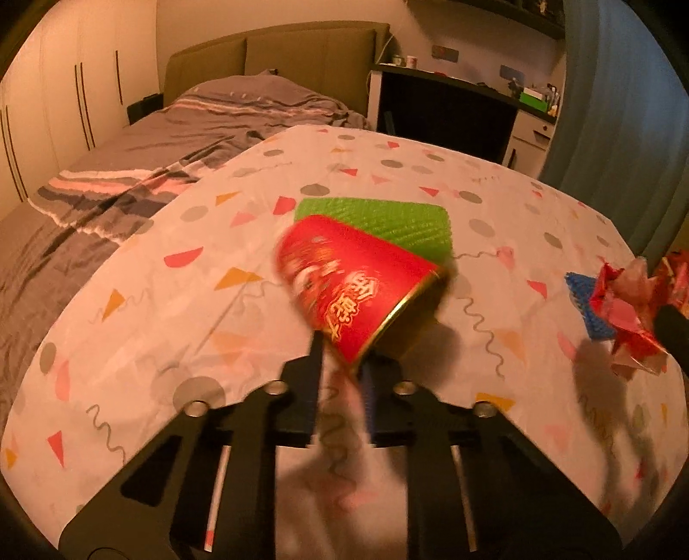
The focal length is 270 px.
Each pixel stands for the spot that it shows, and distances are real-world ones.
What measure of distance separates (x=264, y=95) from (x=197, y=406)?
1531 millimetres

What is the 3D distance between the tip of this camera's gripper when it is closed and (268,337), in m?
0.05

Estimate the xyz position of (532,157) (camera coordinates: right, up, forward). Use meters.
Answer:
(0.930, 0.575, 0.937)

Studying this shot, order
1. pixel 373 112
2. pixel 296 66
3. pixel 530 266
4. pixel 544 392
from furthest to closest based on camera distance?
pixel 296 66 → pixel 373 112 → pixel 530 266 → pixel 544 392

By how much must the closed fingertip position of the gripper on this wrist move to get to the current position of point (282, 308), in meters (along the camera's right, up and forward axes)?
(-0.038, 0.013, 0.036)

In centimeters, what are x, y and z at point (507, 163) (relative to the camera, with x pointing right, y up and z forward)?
(81.8, 55.2, 103.4)

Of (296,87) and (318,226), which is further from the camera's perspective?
(296,87)

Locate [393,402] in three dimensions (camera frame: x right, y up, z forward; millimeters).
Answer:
(15, -39, 72)

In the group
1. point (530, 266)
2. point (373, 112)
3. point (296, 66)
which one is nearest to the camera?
point (530, 266)

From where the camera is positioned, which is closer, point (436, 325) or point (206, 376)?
point (206, 376)

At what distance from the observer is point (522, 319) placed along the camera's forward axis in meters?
0.17

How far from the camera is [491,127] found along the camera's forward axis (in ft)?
3.37

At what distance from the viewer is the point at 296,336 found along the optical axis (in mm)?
153

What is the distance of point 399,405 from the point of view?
0.07 m

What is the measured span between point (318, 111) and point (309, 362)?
1260 millimetres

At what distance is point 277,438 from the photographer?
0.06 metres

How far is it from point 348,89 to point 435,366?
5.001 feet

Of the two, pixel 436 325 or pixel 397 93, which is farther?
pixel 397 93

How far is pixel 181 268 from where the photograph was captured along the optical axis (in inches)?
7.32

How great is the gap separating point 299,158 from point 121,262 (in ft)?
0.89

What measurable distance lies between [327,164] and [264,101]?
1.17 metres

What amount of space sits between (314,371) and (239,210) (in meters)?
0.21

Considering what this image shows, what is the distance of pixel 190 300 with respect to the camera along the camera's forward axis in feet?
0.54

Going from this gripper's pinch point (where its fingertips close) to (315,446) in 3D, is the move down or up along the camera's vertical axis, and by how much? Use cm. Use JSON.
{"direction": "down", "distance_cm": 4.9}

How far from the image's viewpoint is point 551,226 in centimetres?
28.0

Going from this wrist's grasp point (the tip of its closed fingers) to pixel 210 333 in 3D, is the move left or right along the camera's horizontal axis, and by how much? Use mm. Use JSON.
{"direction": "left", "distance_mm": 83}

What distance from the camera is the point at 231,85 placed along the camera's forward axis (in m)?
1.15
